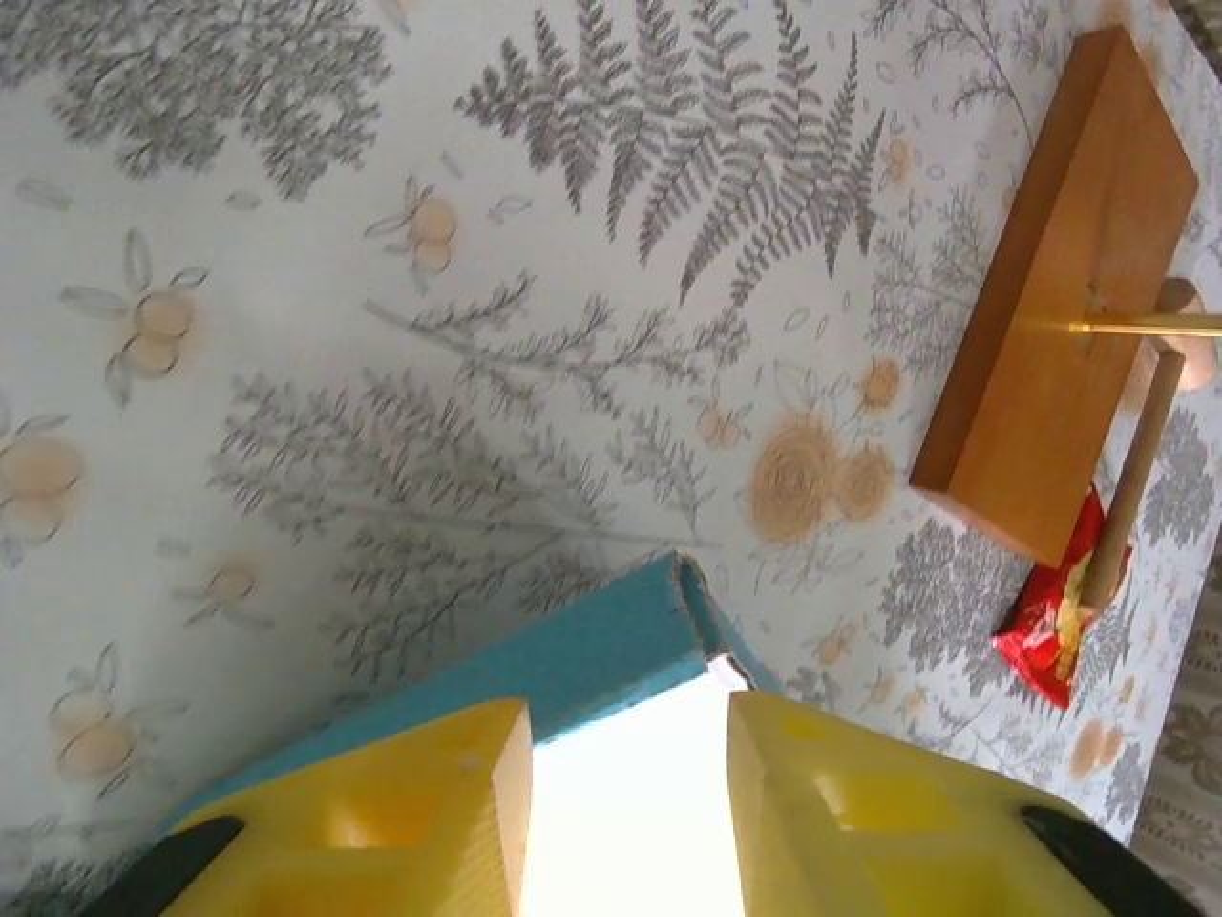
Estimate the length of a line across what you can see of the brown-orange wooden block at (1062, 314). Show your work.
Actual span ≈ 21.3 cm
Endpoints: (981, 530), (1150, 81)
Apparent span = √((1150 - 981)² + (530 - 81)²) = 480 px
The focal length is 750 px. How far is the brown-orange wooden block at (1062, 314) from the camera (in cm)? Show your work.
Distance from the camera = focal length × actual span / apparent span = 750 × 21.3 / 480 = 33.3 cm
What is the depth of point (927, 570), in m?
0.33
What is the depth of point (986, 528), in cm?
32.9
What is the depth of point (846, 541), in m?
0.29
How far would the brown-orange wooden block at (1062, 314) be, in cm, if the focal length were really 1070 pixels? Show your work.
Distance from the camera = focal length × actual span / apparent span = 1070 × 21.3 / 480 = 47.5 cm
